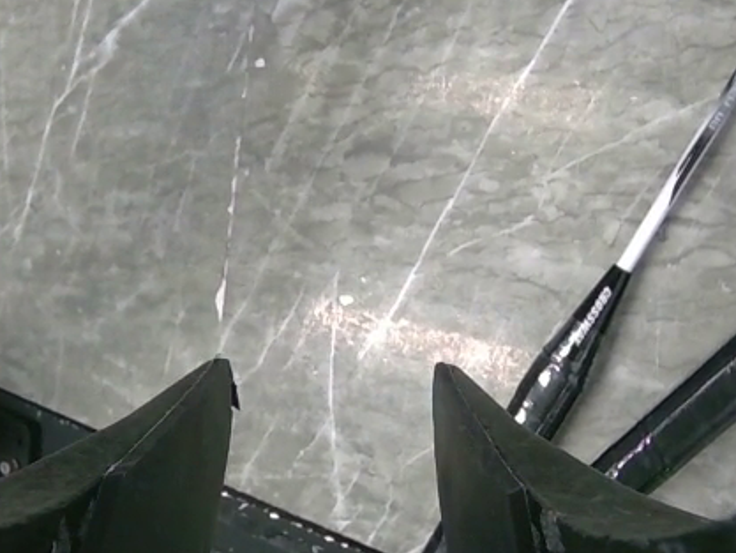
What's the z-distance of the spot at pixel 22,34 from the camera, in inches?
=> The depth is 19.1 inches.
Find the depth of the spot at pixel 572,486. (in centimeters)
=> The camera is 8.2 centimeters from the spot at pixel 572,486.
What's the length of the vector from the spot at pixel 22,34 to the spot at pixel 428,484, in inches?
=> About 16.2 inches, straight-line.
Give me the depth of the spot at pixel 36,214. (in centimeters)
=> Looks like 49.2 centimeters.
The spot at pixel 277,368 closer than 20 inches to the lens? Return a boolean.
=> True
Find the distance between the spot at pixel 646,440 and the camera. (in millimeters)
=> About 293 millimeters.
